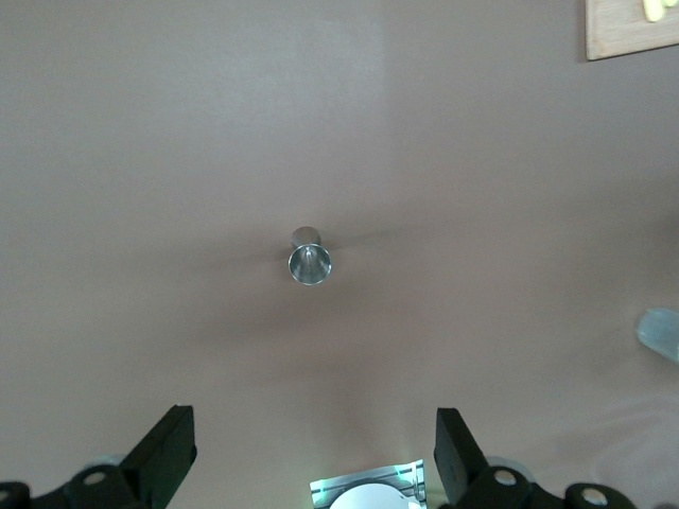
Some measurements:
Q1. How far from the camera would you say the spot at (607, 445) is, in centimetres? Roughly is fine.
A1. 77 centimetres.

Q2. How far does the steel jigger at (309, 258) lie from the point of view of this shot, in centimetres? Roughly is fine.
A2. 47 centimetres.

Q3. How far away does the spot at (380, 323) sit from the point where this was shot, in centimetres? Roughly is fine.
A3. 62 centimetres.

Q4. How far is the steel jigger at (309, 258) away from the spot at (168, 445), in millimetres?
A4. 346 millimetres.

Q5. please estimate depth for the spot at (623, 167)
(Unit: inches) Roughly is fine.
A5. 24 inches.

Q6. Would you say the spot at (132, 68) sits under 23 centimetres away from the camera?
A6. No.

